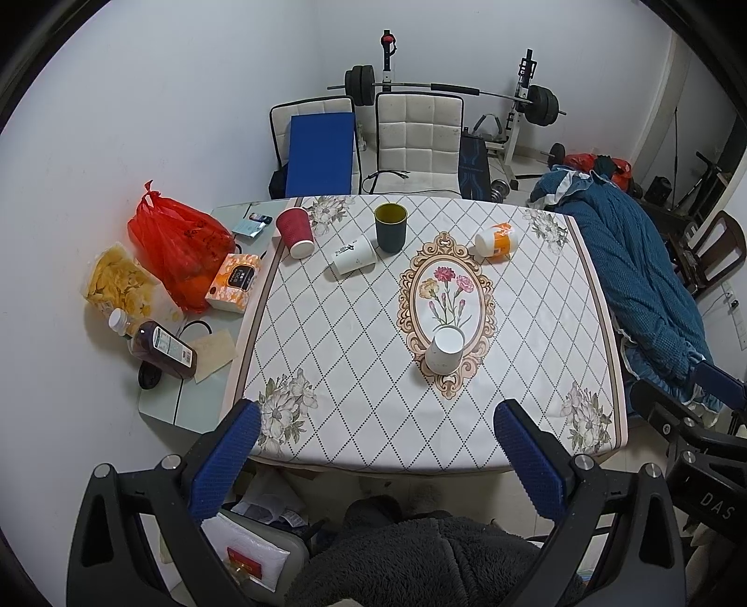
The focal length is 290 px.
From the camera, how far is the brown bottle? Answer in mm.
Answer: 421 millimetres.
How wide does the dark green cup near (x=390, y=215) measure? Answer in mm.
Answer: 67 millimetres.
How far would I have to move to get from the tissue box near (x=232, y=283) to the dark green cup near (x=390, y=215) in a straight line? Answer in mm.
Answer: 400 millimetres.
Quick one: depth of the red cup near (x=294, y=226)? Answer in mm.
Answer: 656 millimetres.
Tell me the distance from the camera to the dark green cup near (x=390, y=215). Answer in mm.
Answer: 629 millimetres.
